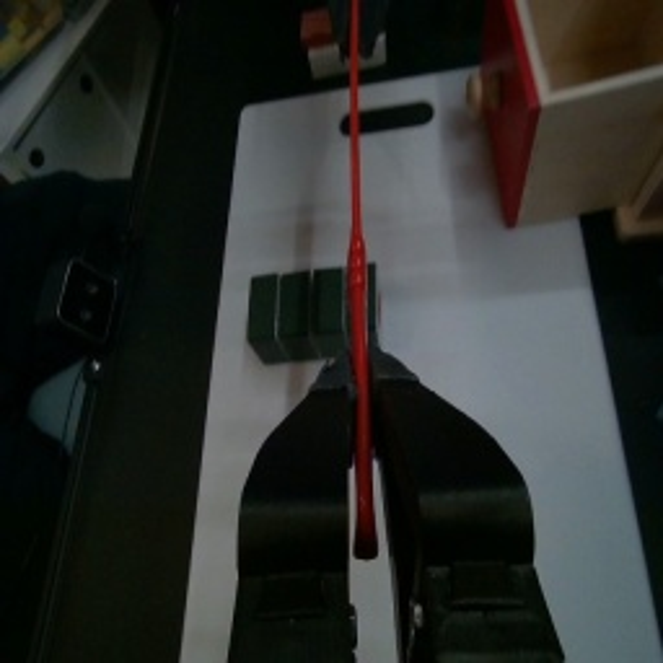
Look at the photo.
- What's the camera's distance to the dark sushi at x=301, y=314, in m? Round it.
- Roughly 0.26 m from the viewpoint.
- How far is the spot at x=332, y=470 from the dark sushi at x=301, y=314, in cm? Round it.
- It's about 18 cm.
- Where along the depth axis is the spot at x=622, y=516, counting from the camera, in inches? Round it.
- 9 in.
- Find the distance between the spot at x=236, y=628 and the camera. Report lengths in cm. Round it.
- I'd say 7 cm.
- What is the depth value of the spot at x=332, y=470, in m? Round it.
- Close to 0.08 m.
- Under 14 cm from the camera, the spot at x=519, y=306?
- no
